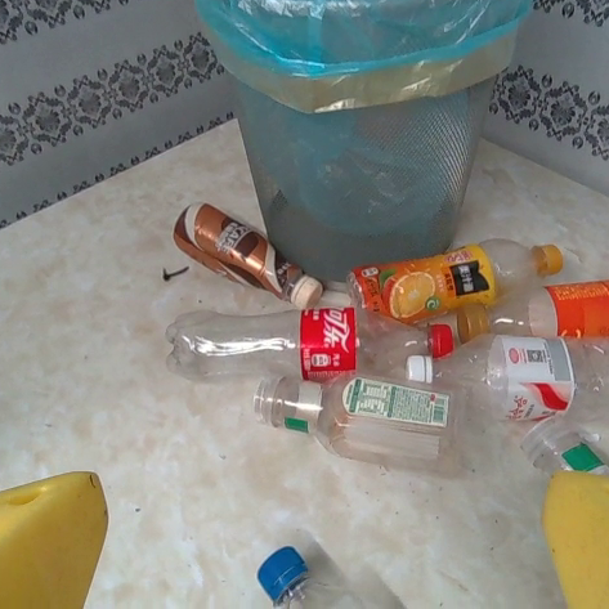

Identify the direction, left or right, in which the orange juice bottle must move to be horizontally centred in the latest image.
left

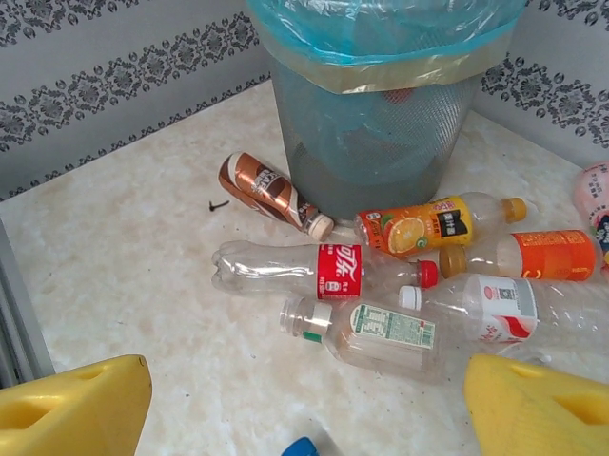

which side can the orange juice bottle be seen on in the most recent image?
right

